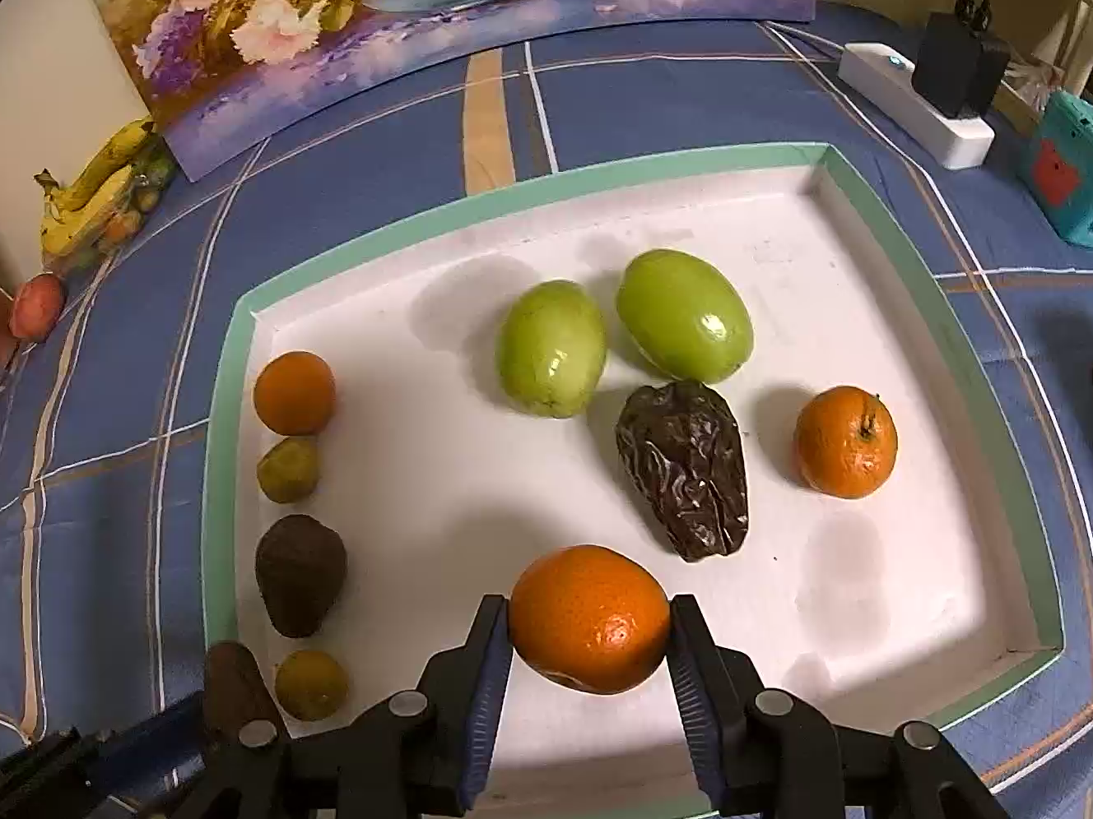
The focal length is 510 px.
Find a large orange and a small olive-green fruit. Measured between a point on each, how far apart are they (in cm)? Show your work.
Large orange: pixel (591, 617), depth ≈ 9.8 cm
Small olive-green fruit: pixel (289, 469), depth ≈ 16.6 cm
Offset across the image ≈ 11.6 cm
Depth offset = 16.6 - 9.8 = 6.8 cm
Straight-line distance = √(offset across the image² + depth offset²) = √(11.6² + 6.8²) = 13.4 cm
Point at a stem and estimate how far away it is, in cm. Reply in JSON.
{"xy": [867, 428], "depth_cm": 13.0}
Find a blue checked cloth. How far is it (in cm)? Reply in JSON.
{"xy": [388, 187], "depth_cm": 22.7}
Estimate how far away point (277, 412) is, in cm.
16.5
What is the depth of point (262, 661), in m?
0.16
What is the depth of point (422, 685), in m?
0.08
